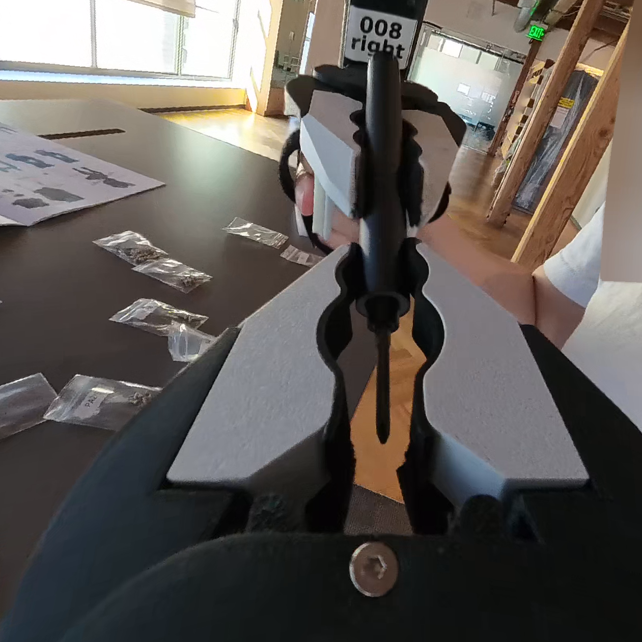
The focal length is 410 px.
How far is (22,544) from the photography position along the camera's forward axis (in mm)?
236

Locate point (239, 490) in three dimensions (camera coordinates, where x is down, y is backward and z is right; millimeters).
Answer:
(26, -69, -11)

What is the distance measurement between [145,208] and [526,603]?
0.583m

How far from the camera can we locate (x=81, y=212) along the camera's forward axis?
509mm

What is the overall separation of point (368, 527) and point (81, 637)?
0.870m

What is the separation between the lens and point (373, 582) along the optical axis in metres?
0.056

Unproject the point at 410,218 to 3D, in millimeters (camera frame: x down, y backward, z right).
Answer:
(-36, -137, 32)

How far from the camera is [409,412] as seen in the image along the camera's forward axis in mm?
429

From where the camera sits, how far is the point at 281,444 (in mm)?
73

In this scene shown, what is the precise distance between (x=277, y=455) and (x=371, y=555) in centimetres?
2.3

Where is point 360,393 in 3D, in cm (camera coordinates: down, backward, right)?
(6.1, -36.0, 3.9)

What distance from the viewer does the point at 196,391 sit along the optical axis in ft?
0.282

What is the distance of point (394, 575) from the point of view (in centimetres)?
5.3

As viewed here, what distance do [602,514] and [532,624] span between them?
2.1 cm

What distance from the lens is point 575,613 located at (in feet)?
0.149

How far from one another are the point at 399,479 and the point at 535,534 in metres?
0.260

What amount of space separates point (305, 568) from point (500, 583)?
24 mm

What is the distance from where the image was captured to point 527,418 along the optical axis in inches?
2.75
